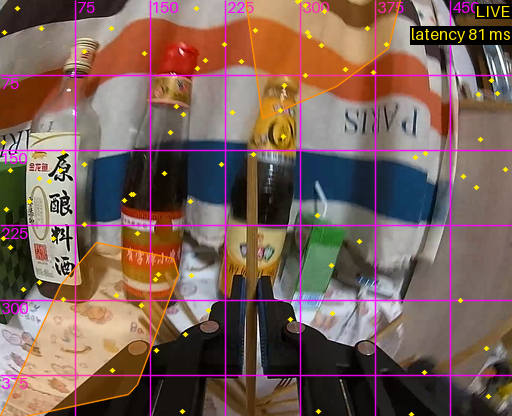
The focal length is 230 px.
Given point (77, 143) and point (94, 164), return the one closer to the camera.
Measured from the camera, the closer of point (77, 143) and point (94, 164) is point (77, 143).
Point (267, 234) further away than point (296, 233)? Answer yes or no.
no
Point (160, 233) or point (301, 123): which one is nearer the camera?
In this photo, of point (160, 233) and point (301, 123), the one closer to the camera is point (160, 233).
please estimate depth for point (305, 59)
Judging by eye, point (305, 59) is 0.225 m from the camera.
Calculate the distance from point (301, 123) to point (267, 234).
Measured in 3D, the distance from point (301, 123) to point (267, 234) is 0.135 m.
